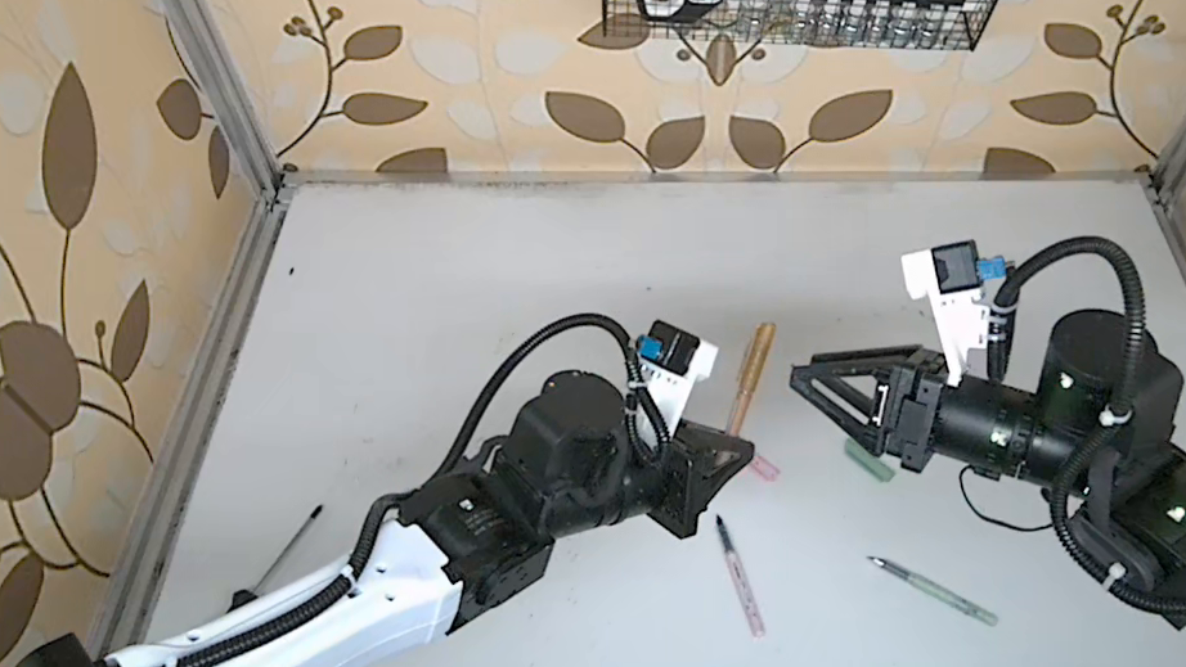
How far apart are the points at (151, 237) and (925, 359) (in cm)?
83.5
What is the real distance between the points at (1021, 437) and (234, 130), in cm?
100.5
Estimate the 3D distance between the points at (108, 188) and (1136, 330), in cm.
89.8
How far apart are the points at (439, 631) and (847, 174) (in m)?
0.854
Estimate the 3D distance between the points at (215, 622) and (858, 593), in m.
0.591
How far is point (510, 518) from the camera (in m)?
0.597
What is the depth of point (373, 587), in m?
0.524
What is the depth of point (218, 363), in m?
1.091
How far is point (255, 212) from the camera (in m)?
1.255
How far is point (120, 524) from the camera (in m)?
0.973
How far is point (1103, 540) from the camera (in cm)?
53.6
